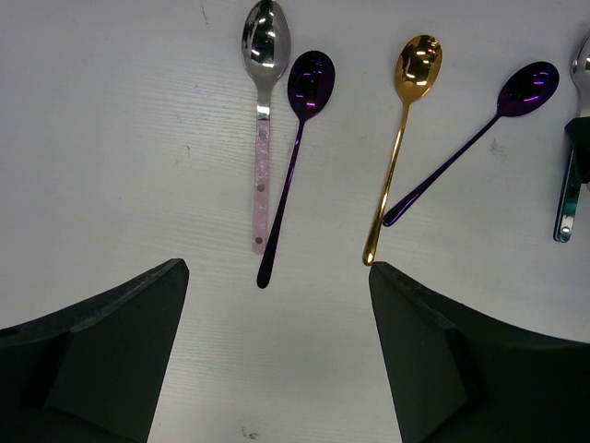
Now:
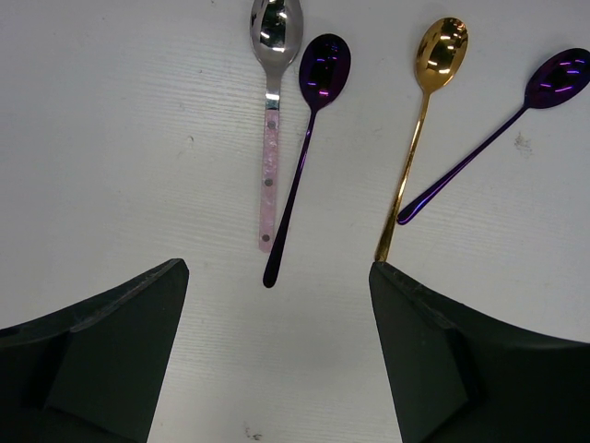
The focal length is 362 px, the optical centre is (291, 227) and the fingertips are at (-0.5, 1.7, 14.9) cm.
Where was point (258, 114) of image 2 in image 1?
[250, 125]
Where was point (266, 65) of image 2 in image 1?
[257, 79]
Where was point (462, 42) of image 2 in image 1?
[436, 57]
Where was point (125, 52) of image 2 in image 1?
[126, 69]
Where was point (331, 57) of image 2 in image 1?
[316, 71]
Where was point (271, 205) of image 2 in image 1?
[263, 209]
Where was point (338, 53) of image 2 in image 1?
[323, 68]
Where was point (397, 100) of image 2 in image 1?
[379, 110]
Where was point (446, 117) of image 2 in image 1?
[425, 125]
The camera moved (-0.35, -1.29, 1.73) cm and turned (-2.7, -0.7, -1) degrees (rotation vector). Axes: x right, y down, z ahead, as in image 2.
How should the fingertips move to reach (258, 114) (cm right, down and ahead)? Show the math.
Match in image 1: (250, 125)
Lens distortion: small
Corrected for the turn = (250, 125) rotated by (2.7, 0.7, 1) degrees = (256, 106)
Disparity in y = 106 − 114 = -8 px, too small to triangulate
Depth ≈ 29.6 cm
Right of the camera = (x − centre x) × depth ÷ focal length = (258 − 291) × 29.6 ÷ 362 = -2.7 cm
Down from the camera = (y − centre y) × depth ÷ focal length = (114 − 227) × 29.6 ÷ 362 = -9.2 cm
Offset = (right, down, depth) − fingertips = (-2.7, -9.2, 29.6) − (-0.5, 1.7, 14.9) = (-2.2, -10.9, 14.7) cm
Between the fingers? no
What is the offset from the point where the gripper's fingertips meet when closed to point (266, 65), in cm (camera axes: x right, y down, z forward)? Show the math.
Match in image 1: (257, 79)
Lens distortion: small
Corrected for the turn = (257, 79) rotated by (2.7, 0.7, 1) degrees = (264, 58)
Disparity in y = 58 − 65 = -7 px, too small to triangulate
Depth ≈ 28.5 cm
Right of the camera = (x − centre x) × depth ÷ focal length = (266 − 291) × 28.5 ÷ 362 = -2.0 cm
Down from the camera = (y − centre y) × depth ÷ focal length = (65 − 227) × 28.5 ÷ 362 = -12.8 cm
Offset = (right, down, depth) − fingertips = (-2.0, -12.8, 28.5) − (-0.5, 1.7, 14.9) = (-1.5, -14.5, 13.6) cm
Between the fingers? no
